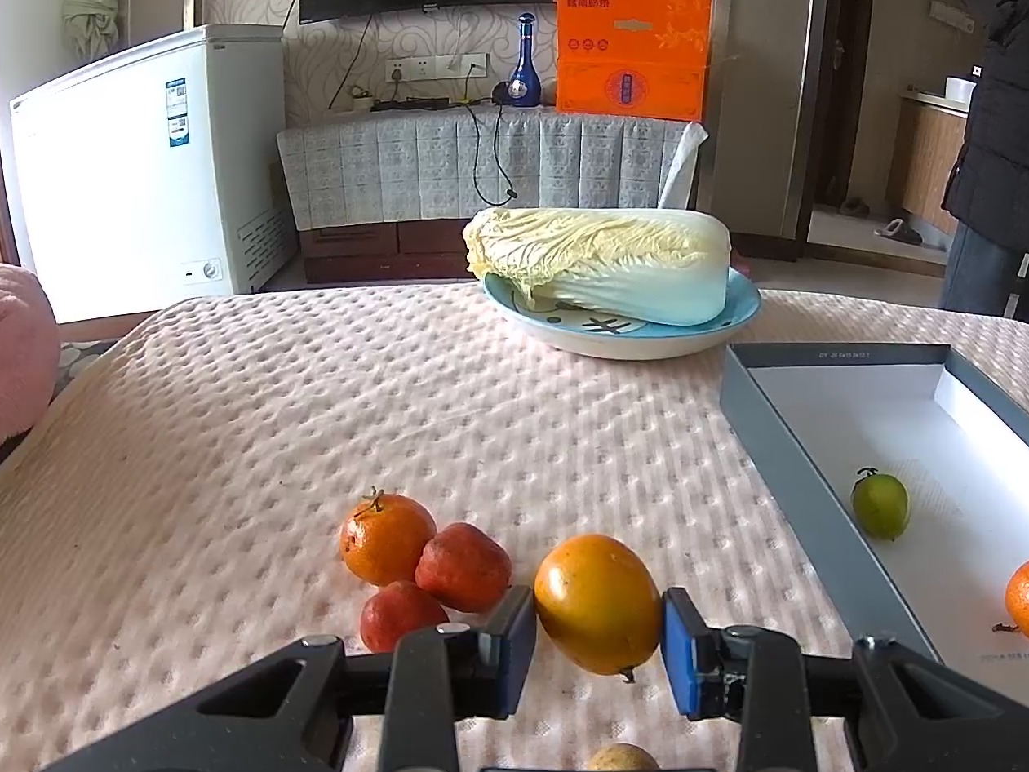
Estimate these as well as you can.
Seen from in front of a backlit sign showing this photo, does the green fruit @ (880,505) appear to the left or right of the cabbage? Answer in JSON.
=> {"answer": "right"}
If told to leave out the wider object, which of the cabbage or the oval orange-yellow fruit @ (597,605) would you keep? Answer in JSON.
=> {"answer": "the oval orange-yellow fruit"}
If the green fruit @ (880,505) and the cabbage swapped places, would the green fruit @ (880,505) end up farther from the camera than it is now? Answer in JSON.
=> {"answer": "yes"}
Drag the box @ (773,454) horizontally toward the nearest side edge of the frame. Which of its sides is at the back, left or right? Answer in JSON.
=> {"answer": "left"}
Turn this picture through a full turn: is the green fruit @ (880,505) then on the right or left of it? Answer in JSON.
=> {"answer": "right"}
